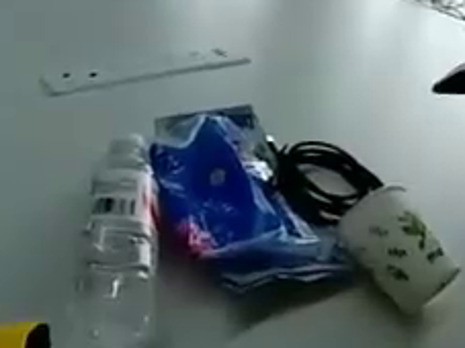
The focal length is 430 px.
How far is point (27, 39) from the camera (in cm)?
53.5
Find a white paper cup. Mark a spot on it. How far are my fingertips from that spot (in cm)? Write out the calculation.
Where the fingertips would meet: at (277, 304), depth ≈ 12.4 cm
White paper cup: at (386, 234), depth ≈ 30.0 cm
Forward = object depth - fingertip depth = 30.0 - 12.4 = 17.6 cm
Right of the fingertips ≈ 7.4 cm
Down from the fingertips ≈ 1.9 cm
Straight-line distance = √(forward² + right² + down²) = √(17.6² + 7.4² + 1.9²) = 19.2 cm
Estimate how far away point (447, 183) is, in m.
0.476
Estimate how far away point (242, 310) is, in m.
0.278
